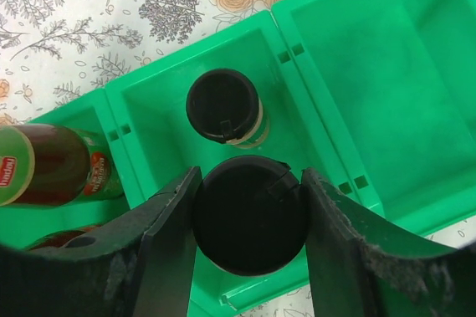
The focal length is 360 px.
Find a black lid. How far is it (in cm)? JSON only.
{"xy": [223, 99], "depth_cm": 19.9}
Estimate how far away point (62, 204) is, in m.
0.22
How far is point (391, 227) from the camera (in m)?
0.08
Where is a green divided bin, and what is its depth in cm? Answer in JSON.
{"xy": [442, 124], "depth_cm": 28.3}
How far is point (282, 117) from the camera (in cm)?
30.0
